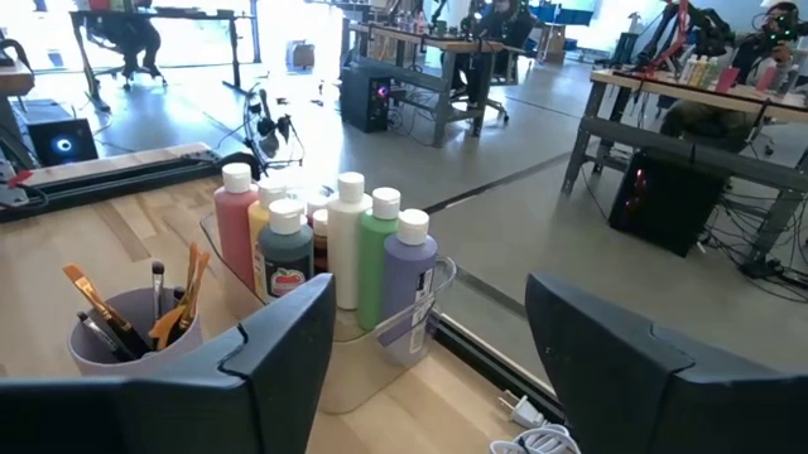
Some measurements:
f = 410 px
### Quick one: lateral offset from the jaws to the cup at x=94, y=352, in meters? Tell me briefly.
Best guess: 0.221 meters to the left.

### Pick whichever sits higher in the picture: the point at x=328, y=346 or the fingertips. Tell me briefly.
The fingertips are higher in the picture.

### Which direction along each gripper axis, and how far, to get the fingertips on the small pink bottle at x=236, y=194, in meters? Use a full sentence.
It's 0.180 meters to the left, 0.063 meters down and 0.308 meters forward in the gripper's frame.

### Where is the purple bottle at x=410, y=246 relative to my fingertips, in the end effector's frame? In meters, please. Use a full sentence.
It's 0.003 meters to the left, 0.090 meters down and 0.240 meters forward.

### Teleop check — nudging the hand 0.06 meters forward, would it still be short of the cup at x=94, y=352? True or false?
true

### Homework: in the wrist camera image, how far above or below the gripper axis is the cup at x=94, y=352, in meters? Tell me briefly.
Jog 0.124 meters down.

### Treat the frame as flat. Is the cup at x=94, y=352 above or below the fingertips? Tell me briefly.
In the frame, the cup at x=94, y=352 is below the fingertips.

